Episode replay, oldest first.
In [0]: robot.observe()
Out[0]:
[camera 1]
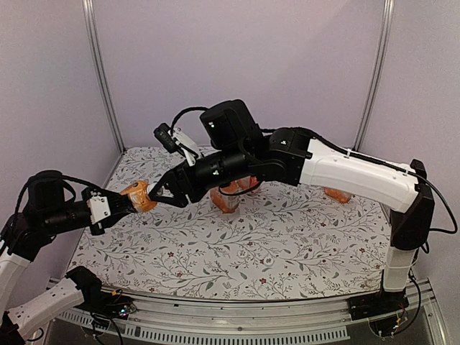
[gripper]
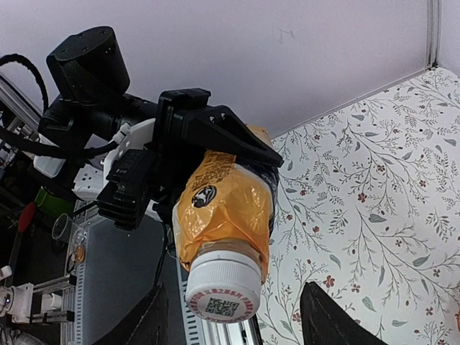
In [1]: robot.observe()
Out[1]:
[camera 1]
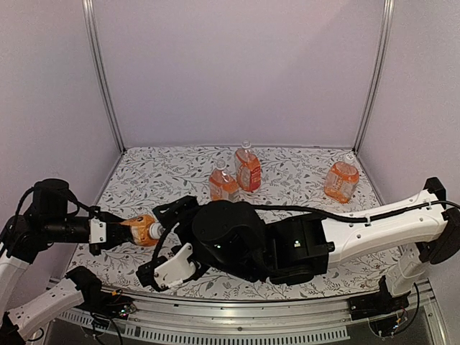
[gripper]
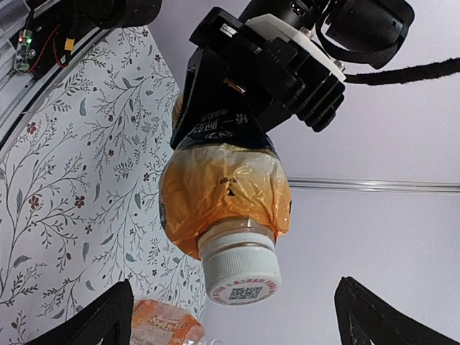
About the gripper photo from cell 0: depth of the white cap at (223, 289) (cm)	8
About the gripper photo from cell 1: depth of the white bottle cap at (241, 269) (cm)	8
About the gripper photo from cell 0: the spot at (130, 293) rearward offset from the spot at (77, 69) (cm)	32
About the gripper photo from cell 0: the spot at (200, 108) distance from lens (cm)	20
